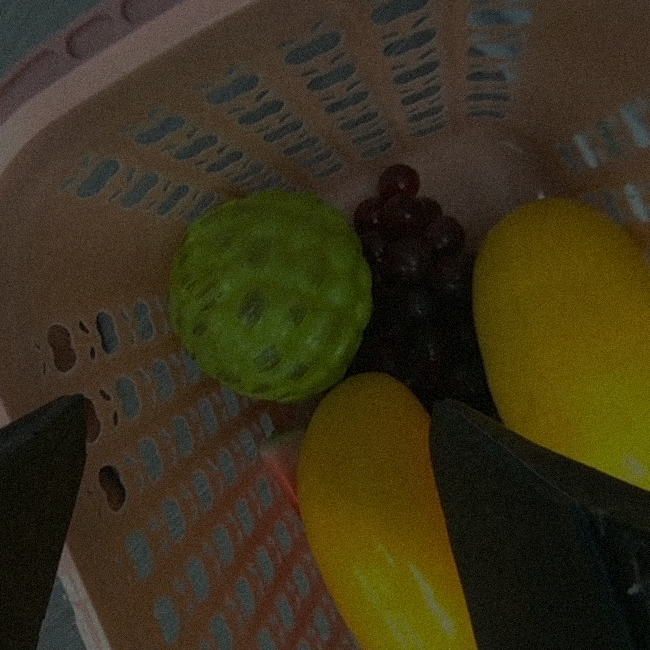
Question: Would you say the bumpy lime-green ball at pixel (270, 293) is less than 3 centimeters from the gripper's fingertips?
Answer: Nope

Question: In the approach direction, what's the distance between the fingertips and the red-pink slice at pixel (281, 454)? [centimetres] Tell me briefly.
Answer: About 3.6 centimeters, forward only.

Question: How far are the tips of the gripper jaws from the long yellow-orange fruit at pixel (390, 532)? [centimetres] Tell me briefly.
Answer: Approximately 7.1 centimeters.

